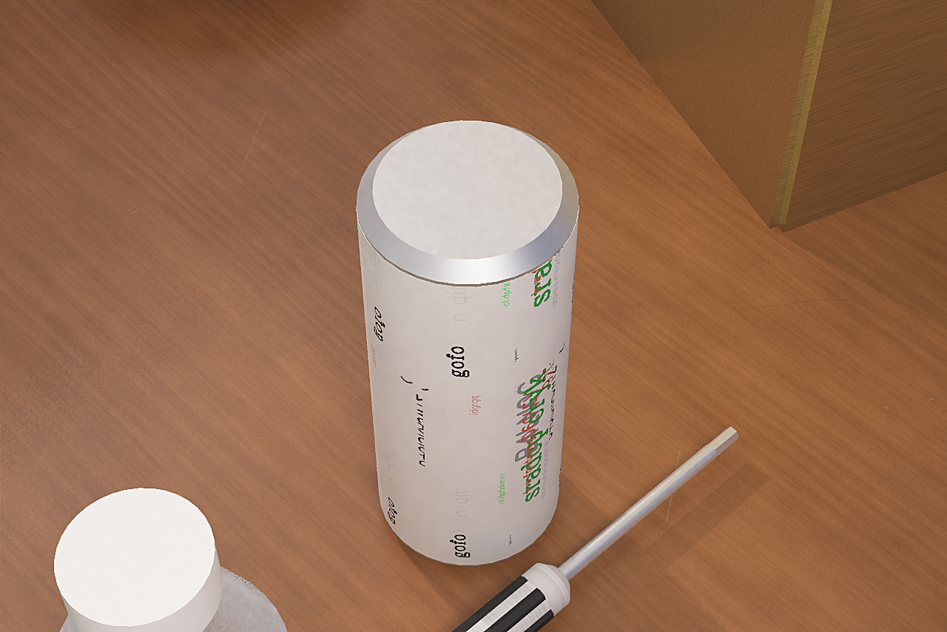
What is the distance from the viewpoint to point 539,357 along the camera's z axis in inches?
16.66

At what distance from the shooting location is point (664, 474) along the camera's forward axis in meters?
0.514

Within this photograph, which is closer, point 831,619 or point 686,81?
point 831,619

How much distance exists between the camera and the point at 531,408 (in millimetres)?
438

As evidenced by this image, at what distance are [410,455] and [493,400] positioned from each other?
0.037 meters

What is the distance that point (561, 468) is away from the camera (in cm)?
51.5

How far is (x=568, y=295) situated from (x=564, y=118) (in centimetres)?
19.9

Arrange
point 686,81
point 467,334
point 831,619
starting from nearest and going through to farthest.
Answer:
point 467,334 → point 831,619 → point 686,81

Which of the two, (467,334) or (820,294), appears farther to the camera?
(820,294)

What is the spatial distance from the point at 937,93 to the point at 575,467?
0.172 m

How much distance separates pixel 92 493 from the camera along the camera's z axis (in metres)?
0.509

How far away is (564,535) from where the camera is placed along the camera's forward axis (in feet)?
1.641

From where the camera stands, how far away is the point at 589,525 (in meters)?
0.502

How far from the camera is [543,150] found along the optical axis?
0.412 meters

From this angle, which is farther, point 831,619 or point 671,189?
point 671,189

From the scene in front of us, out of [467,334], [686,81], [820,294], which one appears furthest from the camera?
[686,81]

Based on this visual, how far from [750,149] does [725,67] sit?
2.8 centimetres

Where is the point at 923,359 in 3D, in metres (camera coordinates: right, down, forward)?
(0.142, 0.014, 0.541)

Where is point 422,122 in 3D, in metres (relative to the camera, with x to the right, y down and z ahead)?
(-0.018, -0.069, 0.607)

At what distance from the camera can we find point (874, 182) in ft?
1.892

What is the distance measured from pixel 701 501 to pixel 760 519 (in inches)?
0.70

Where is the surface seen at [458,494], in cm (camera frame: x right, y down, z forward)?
(-0.4, 4.8, 45.9)

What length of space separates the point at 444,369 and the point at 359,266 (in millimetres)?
154
